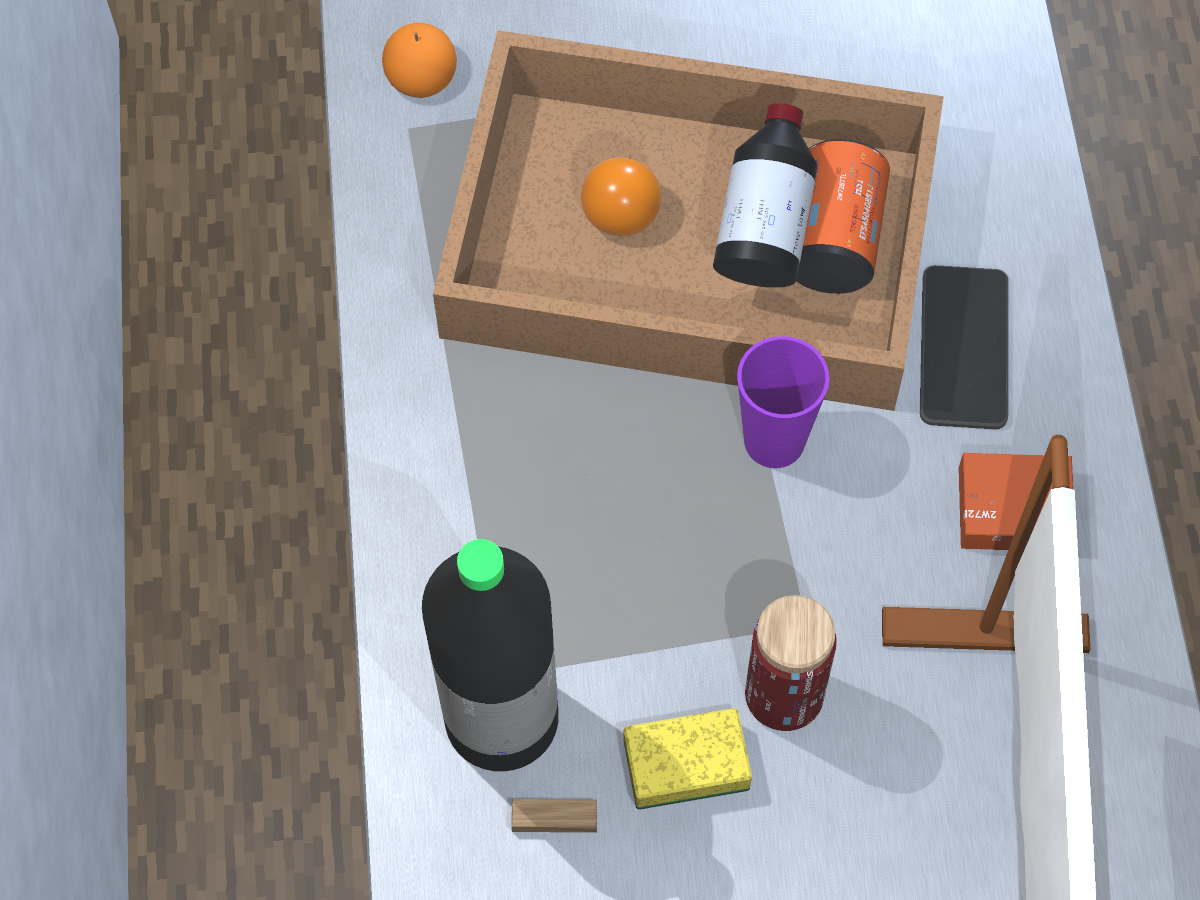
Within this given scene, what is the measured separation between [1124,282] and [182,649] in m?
1.157

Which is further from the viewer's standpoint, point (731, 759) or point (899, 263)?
point (899, 263)

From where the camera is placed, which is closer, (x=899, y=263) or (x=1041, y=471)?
(x=1041, y=471)

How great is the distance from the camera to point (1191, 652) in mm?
2551

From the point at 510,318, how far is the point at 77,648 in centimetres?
65.7

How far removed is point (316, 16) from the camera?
291.8 cm

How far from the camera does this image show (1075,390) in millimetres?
1932

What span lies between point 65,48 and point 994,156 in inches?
41.47

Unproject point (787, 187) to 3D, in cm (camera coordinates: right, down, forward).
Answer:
(14.9, -20.9, 187.8)

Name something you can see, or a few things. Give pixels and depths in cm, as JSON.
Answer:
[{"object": "cup", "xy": [780, 389], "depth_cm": 188.6}, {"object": "can", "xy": [844, 217], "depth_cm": 191.5}]

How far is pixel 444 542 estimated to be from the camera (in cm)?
187.7

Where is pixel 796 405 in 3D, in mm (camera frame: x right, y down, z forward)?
(158, -36, 1895)

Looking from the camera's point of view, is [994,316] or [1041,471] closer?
[1041,471]

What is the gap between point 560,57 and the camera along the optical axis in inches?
78.49

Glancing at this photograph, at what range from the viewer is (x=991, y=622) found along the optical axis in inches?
71.11

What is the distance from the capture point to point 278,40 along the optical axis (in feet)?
9.524

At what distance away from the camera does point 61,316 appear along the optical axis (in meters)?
2.365

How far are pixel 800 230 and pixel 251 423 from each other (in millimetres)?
979
